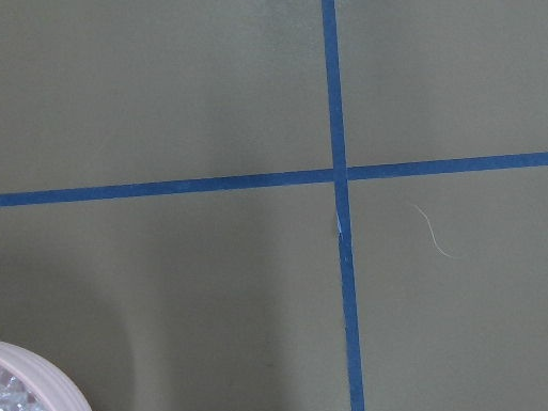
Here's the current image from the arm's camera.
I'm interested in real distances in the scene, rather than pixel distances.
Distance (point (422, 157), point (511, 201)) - 7.3 cm.
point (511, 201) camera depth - 36.0 cm.
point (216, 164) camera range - 38.5 cm.
